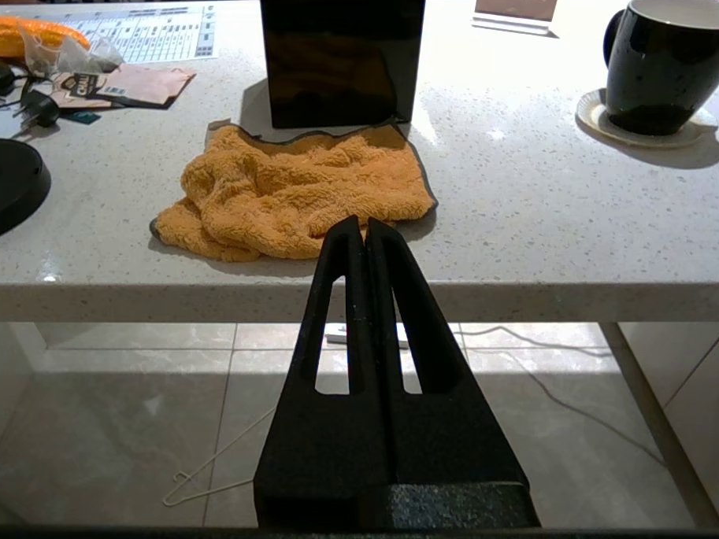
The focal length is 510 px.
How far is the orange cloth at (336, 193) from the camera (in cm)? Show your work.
Real size ~ 18.4 cm
Edge pixels: (185, 193), (430, 193)
Size in the image = 430 - 185 = 245 px
Distance = focal length * real size / size in the image = 510 * 18.4 / 245 = 38.3 cm
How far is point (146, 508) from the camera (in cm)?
118.7
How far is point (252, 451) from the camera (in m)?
1.272
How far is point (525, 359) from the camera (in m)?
1.404
